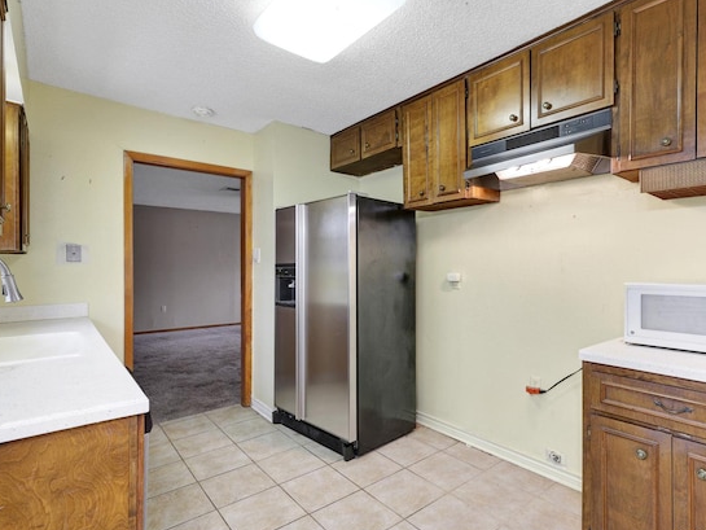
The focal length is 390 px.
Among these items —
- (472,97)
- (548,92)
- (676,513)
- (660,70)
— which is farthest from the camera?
(472,97)

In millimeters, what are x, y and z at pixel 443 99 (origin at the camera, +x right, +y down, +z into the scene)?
(589, -1069, 2501)

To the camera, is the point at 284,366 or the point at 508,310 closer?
the point at 508,310

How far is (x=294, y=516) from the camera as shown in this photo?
2.00 metres

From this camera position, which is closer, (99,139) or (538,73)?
(538,73)

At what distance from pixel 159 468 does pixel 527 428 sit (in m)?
2.27

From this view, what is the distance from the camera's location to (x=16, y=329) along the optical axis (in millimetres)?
2238

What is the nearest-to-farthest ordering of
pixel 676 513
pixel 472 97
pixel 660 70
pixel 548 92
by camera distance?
pixel 676 513
pixel 660 70
pixel 548 92
pixel 472 97

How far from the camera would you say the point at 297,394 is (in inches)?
115

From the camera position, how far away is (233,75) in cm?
248

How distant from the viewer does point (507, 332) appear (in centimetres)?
249

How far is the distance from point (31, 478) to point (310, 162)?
2894mm

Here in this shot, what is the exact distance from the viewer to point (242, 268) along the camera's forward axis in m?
3.55

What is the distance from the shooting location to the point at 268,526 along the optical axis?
193 centimetres

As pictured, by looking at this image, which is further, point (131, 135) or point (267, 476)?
point (131, 135)

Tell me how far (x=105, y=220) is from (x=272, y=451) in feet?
6.58

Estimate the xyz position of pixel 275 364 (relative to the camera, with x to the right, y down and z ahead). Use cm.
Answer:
(-61, 79, 318)

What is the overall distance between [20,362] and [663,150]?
269 cm

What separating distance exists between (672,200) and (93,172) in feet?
11.6

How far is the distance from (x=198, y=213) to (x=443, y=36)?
6.90 meters

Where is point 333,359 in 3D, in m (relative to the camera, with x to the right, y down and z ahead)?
(-0.12, 0.64, 2.68)

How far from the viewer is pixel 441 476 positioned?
233 centimetres

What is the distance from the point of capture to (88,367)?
1396 millimetres
